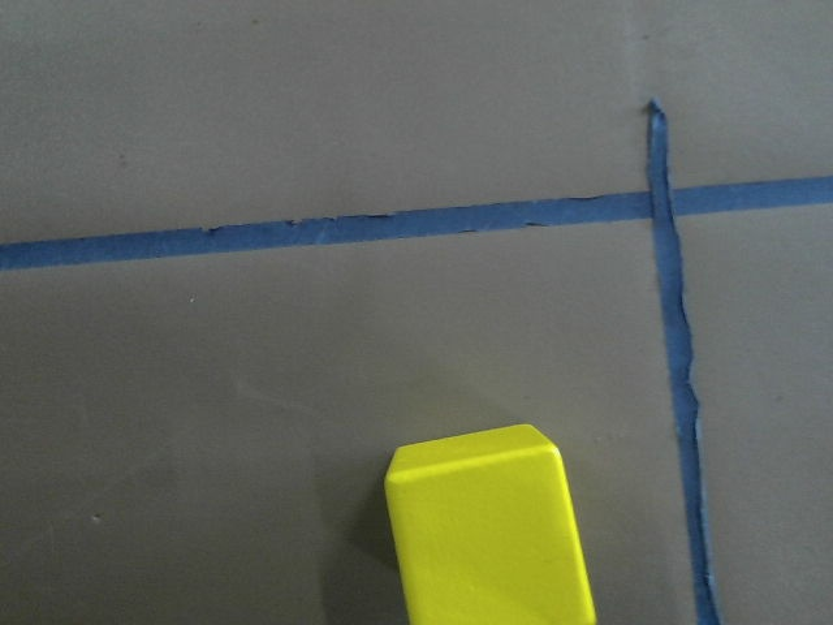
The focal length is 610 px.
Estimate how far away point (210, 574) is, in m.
0.211
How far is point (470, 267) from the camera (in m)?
0.217
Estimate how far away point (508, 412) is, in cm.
21.4
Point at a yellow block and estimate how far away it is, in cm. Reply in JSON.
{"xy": [478, 501], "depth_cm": 16.3}
